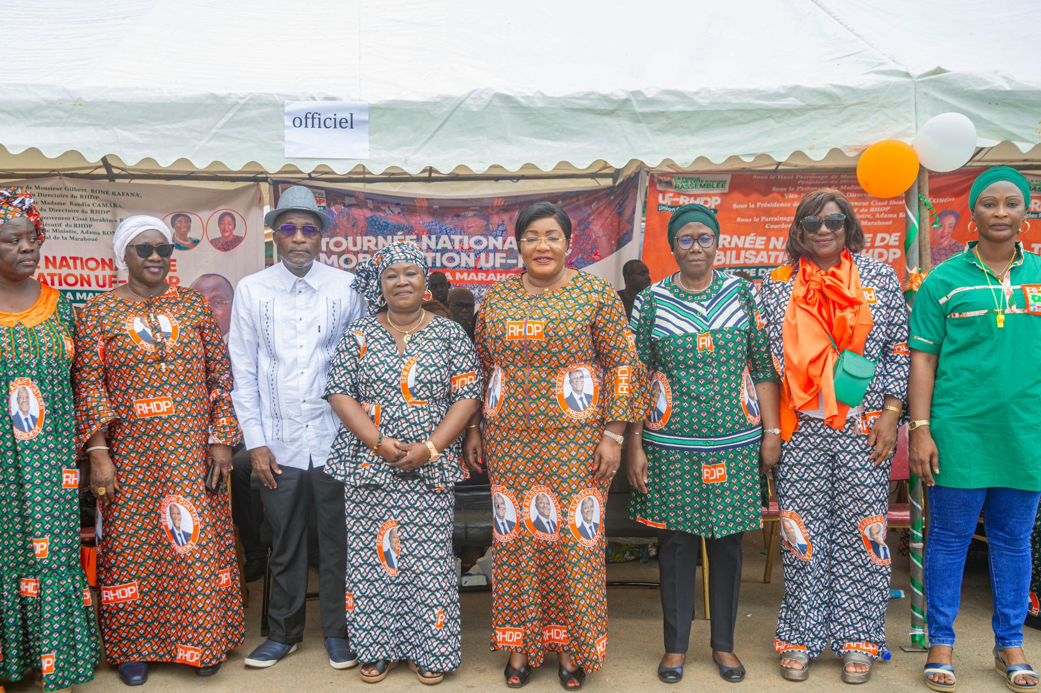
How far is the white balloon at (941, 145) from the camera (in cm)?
363.3
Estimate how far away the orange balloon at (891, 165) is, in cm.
373.0
